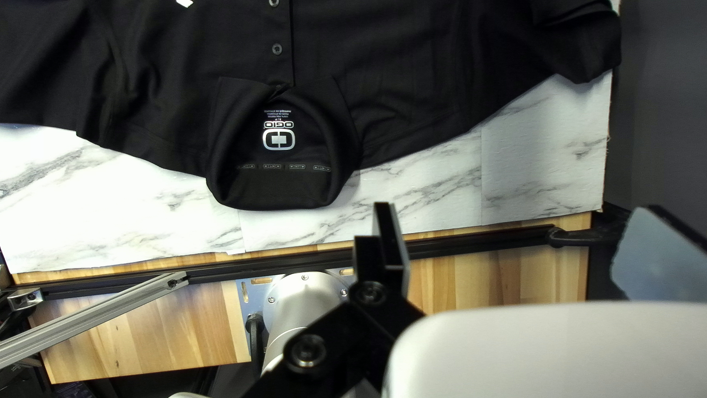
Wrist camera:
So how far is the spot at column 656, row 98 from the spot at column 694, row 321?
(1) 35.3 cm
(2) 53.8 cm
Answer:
2
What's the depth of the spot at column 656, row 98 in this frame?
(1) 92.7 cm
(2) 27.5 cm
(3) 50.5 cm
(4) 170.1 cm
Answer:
3
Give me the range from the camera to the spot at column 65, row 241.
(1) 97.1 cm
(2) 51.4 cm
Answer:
2
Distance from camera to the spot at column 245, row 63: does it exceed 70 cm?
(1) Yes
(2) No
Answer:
2
